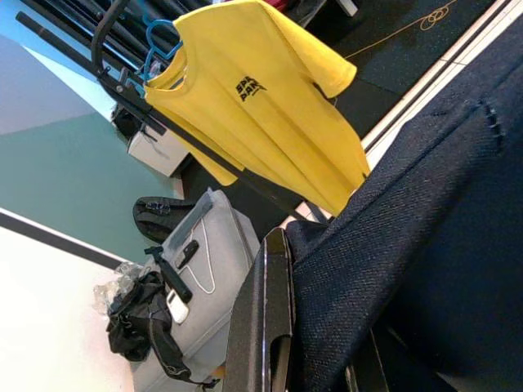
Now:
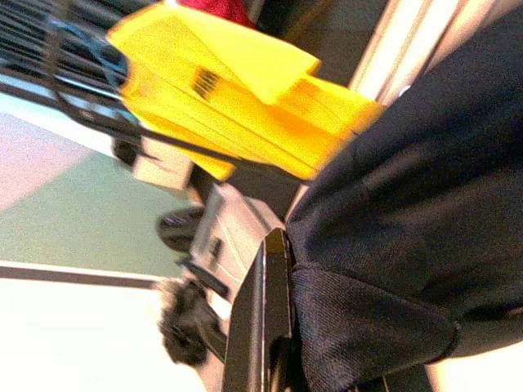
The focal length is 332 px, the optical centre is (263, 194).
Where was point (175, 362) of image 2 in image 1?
[113, 351]
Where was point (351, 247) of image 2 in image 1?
on the gripper
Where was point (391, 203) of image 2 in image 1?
moved
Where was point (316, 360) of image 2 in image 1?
on the gripper
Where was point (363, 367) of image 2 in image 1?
on the gripper
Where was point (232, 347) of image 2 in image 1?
on the gripper
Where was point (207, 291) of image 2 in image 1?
[169, 289]
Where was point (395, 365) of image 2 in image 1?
on the gripper
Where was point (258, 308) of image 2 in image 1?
on the gripper
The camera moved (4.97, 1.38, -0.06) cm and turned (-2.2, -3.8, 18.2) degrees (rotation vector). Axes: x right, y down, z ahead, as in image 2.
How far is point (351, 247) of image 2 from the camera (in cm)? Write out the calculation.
Match in image 1: it moves with the camera, so can't triangulate
Depth by eye ≈ 8.3 cm
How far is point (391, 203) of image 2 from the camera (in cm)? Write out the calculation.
Match in image 1: it moved, so can't triangulate
Depth by eye ≈ 8.7 cm
